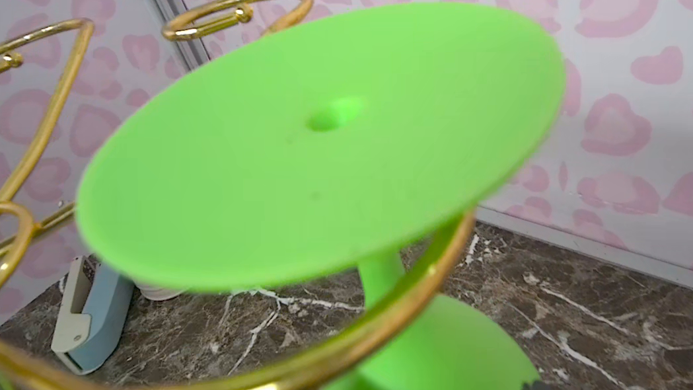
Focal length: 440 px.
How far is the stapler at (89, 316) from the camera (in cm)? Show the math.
True size ≈ 6.9 cm
Opposite edges: (60, 309), (123, 325)
Size in the image = √((123 - 60)² + (325 - 309)²) = 65 px
Distance = focal length × true size / size in the image = 440 × 6.9 / 65 = 46.7 cm
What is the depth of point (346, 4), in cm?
50.5
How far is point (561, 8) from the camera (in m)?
0.374
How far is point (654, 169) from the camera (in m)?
0.406
